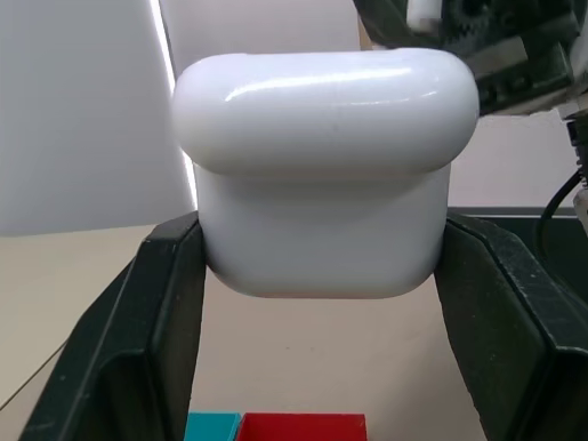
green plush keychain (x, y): not visible
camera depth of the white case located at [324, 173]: 75mm
